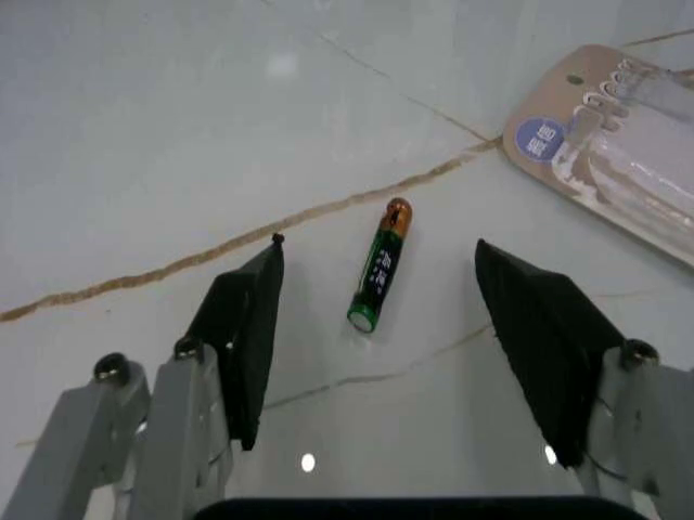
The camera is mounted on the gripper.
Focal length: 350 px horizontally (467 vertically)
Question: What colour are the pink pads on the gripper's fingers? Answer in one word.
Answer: Black

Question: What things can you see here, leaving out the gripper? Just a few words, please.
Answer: A battery, plastic packaging, a veined white surface

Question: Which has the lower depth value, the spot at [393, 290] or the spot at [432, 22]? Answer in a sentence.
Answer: Of the spot at [393, 290] and the spot at [432, 22], nearest the camera position is the spot at [393, 290].

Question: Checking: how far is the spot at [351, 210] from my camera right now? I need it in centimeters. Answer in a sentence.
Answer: From the lens, the spot at [351, 210] is about 14.5 cm away.

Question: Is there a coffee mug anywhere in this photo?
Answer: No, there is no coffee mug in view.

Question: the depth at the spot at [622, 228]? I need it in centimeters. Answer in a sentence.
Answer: From the viewpoint of this photo, the spot at [622, 228] is 13.1 cm away.

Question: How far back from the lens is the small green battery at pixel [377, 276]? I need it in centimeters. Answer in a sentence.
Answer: The small green battery at pixel [377, 276] lies at roughly 11.9 cm from the camera.

